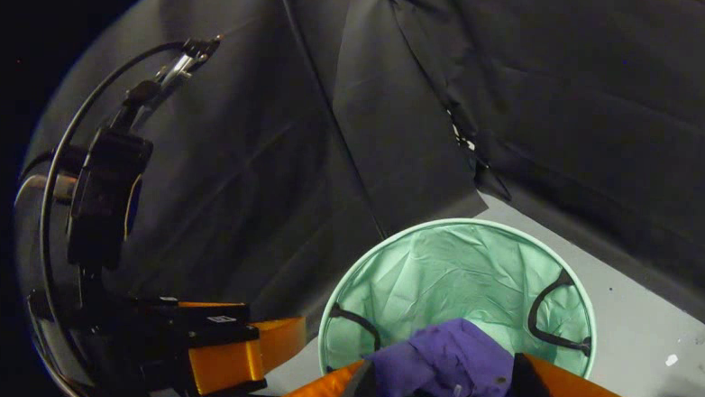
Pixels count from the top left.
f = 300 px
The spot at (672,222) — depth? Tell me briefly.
Close to 42.8 cm.
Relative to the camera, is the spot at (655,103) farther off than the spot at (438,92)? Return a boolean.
false
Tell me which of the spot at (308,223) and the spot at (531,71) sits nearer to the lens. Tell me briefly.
the spot at (531,71)
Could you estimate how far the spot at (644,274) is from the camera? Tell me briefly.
Estimated at 61.8 cm.
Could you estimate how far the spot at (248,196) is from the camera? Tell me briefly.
About 88.7 cm from the camera.
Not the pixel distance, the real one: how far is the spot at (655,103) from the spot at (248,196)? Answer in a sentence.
It's about 111.9 cm.
